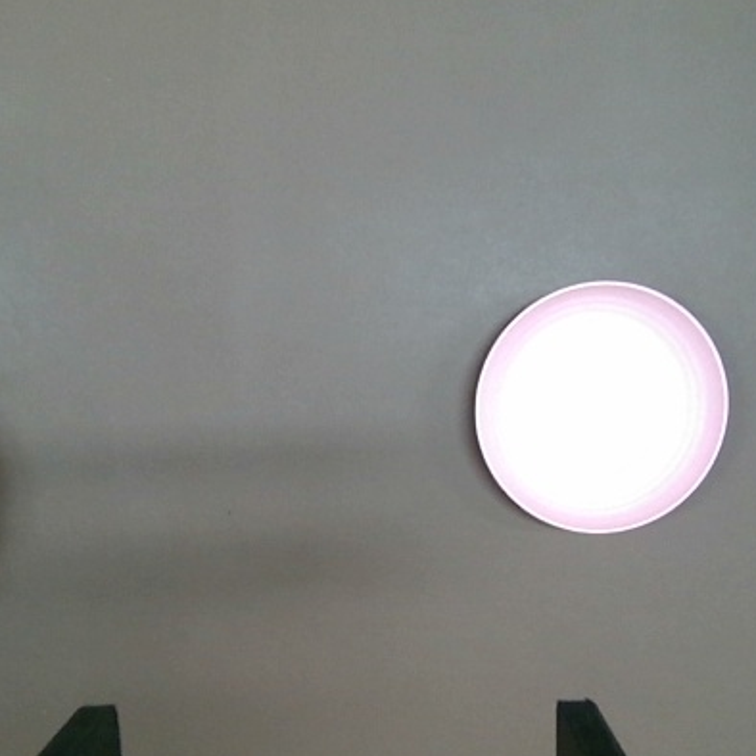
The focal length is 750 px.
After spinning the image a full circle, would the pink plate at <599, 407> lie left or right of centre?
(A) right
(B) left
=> A
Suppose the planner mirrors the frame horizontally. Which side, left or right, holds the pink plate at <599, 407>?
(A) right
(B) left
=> B
